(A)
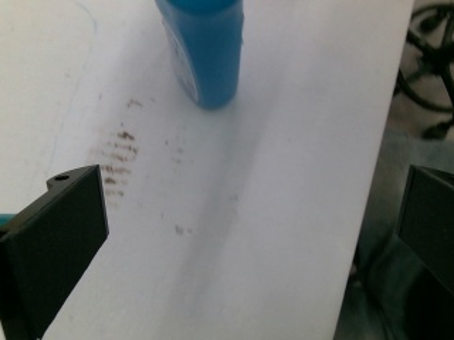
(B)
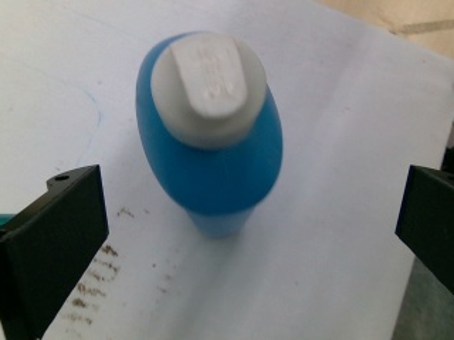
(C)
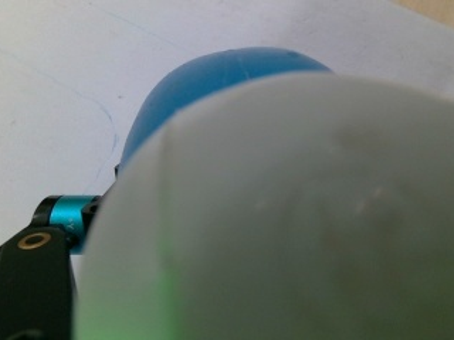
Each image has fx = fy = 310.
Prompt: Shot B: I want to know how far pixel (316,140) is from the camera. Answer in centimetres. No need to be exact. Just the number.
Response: 28

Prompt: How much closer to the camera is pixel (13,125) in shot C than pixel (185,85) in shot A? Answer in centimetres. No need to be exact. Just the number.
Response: 6

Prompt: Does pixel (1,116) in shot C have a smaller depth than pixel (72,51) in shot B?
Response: Yes

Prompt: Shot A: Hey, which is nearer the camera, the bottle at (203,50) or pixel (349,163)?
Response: bottle at (203,50)

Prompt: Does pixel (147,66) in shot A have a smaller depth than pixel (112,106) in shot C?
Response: No

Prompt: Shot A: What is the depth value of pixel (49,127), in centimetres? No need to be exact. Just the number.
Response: 29

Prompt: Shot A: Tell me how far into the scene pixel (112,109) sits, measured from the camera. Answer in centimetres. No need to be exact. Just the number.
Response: 30

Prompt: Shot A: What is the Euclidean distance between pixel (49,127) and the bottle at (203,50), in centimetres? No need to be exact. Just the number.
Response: 20

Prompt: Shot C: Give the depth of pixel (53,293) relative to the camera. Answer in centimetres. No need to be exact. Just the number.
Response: 6

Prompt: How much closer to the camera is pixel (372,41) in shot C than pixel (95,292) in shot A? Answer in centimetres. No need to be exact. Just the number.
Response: 4

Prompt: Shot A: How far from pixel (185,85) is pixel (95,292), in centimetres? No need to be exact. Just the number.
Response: 21

